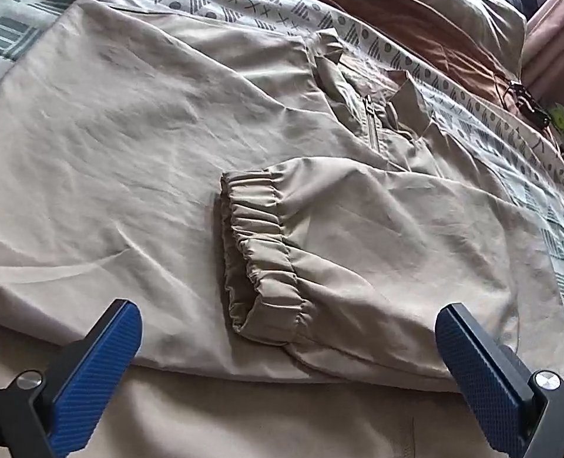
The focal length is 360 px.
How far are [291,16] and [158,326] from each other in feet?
1.351

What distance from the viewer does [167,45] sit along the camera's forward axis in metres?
0.261

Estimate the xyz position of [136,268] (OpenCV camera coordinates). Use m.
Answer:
(-0.073, 0.020, 0.171)

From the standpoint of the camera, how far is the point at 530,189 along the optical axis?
0.517 metres

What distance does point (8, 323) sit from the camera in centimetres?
12.1

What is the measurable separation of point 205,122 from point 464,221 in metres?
0.245

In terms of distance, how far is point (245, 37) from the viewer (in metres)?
0.318

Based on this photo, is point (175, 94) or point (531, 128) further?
point (531, 128)

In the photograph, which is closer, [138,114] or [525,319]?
[138,114]

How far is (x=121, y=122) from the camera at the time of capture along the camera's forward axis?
215mm

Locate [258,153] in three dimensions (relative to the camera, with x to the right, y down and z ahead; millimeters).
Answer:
(-17, -55, 262)

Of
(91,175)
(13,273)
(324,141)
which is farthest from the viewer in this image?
(324,141)

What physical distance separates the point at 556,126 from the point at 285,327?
62.10 inches

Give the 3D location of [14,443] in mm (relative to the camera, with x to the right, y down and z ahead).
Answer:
(-49, 41, 45)

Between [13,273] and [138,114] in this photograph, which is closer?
[13,273]

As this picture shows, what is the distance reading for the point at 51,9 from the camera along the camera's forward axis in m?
0.242

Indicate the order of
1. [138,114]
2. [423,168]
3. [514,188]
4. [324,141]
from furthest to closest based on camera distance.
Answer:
[514,188], [423,168], [324,141], [138,114]

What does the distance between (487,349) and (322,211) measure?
0.525ft

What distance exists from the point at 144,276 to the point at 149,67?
17.1 centimetres

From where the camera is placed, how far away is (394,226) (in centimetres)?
26.3

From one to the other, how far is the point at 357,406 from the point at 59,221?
0.190 m

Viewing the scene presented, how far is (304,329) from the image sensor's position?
182 mm

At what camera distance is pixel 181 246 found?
19.2cm
